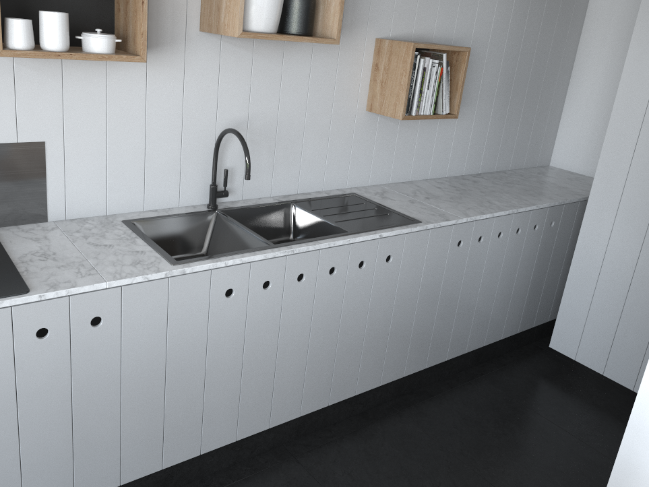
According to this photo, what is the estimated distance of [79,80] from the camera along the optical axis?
202cm

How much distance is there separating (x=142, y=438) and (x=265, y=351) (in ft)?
1.71

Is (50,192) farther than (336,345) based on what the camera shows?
No

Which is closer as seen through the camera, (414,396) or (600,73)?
(414,396)

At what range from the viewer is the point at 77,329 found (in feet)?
5.67

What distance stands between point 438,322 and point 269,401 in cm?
97

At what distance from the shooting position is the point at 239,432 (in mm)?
2310

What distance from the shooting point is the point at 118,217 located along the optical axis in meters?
2.25

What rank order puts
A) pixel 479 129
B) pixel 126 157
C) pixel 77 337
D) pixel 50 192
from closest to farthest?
pixel 77 337
pixel 50 192
pixel 126 157
pixel 479 129

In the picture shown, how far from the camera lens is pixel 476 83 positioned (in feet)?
11.0

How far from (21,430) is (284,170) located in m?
1.50

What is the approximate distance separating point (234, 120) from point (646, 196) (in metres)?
1.94

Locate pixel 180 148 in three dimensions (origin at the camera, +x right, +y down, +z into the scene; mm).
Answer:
(-578, -382, 2355)

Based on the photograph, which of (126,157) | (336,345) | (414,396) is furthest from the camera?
(414,396)

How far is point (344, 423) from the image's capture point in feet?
8.83

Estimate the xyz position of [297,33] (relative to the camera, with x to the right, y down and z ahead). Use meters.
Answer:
(-0.11, -0.81, 2.26)

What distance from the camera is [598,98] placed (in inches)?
150

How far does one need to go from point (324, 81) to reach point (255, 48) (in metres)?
0.40

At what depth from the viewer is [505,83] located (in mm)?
3522

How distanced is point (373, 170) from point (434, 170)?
48 cm

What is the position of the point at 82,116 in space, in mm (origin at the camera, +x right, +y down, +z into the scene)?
(-865, -452, 2070)

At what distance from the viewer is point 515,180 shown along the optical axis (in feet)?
11.7

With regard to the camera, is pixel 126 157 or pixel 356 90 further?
pixel 356 90
